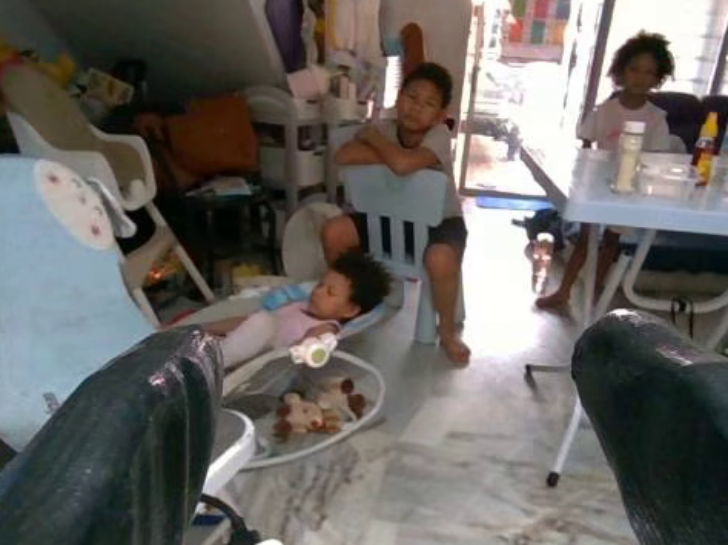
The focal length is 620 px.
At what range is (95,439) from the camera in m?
0.06

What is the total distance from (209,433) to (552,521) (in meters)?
1.45

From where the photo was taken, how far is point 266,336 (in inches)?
58.42

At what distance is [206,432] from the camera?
0.09m

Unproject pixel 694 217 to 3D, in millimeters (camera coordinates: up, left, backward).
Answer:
(101, -607, -1144)

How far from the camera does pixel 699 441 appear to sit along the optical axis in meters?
0.07

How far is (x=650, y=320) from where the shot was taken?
0.311 feet

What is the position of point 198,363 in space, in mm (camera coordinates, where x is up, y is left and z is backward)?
(-13, 24, -89)

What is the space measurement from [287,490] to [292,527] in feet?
0.39

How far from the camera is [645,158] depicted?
4.482 feet

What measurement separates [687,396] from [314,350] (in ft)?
4.71

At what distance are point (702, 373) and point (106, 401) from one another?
2.73 inches

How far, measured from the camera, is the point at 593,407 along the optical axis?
98 mm

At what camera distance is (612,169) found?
149.7 cm

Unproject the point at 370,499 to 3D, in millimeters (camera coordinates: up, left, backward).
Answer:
(-526, -15, -1411)

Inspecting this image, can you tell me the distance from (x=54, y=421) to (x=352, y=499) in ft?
4.71

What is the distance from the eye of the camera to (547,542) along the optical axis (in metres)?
1.31
